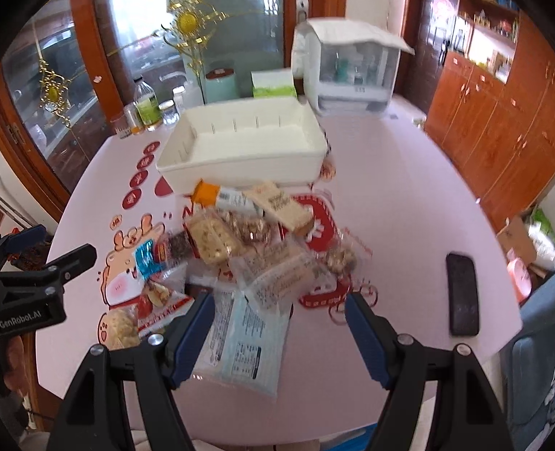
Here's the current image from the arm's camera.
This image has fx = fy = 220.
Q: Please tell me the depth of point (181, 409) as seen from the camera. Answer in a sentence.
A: Point (181, 409) sits 20.5 centimeters from the camera.
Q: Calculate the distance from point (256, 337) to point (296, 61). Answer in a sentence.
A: The estimated distance from point (296, 61) to point (256, 337) is 71.1 centimeters.
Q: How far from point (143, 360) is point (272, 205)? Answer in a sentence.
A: The Euclidean distance from point (272, 205) to point (143, 360) measures 31.7 centimeters.
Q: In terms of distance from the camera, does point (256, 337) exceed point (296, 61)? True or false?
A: false
